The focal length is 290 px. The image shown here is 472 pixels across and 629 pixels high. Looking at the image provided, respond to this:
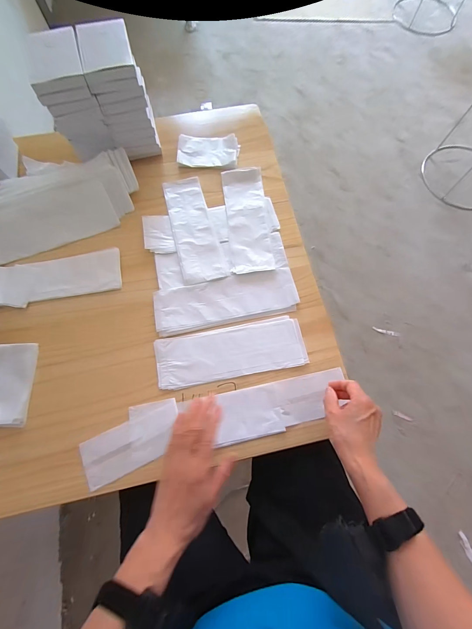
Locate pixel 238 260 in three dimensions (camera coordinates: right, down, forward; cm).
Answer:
(0.5, -10.4, 55.4)

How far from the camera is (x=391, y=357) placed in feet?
3.144

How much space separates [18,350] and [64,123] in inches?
16.22

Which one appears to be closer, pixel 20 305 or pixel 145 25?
pixel 20 305

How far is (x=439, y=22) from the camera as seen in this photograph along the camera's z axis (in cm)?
155.0

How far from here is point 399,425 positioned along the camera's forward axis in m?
0.920

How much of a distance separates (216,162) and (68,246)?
1.143 ft

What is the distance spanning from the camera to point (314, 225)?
1.129m

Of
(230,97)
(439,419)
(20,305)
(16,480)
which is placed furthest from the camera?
(230,97)

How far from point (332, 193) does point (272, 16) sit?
104.4 cm

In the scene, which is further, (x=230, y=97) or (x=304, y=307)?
(x=230, y=97)

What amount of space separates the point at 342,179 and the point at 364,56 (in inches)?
27.88

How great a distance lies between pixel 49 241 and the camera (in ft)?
1.822

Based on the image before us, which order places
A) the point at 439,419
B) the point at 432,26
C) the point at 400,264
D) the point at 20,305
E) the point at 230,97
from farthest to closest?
the point at 432,26 → the point at 230,97 → the point at 400,264 → the point at 439,419 → the point at 20,305

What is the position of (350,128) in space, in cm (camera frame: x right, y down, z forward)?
(49.5, -79.9, 123.9)

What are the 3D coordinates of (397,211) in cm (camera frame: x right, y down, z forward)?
(63.5, -40.4, 113.3)

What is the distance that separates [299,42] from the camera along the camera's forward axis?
1.375 metres

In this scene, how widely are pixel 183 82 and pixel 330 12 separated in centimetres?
83.9

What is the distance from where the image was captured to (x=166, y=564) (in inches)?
11.90

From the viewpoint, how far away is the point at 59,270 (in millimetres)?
535

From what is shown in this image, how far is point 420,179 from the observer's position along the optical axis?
3.814 feet

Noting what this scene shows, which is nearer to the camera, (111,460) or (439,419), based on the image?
(111,460)

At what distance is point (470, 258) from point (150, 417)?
3.960 ft
